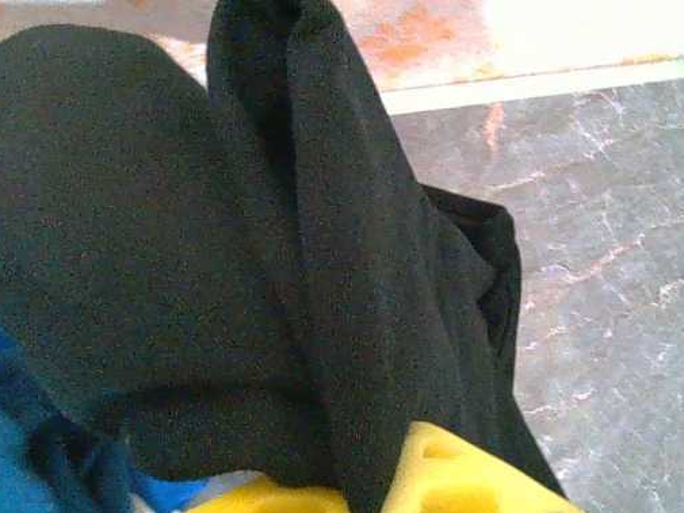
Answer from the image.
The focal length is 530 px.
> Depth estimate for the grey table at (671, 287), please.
34.1cm
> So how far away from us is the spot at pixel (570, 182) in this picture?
35.2cm
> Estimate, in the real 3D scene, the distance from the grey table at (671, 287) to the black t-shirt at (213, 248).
35.3cm
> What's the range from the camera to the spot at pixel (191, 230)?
8.1cm
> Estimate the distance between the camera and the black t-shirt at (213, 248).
8.1cm
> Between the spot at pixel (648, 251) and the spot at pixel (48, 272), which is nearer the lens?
the spot at pixel (48, 272)
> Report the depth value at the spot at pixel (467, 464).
7.7cm
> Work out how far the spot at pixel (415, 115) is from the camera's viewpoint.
34.9cm
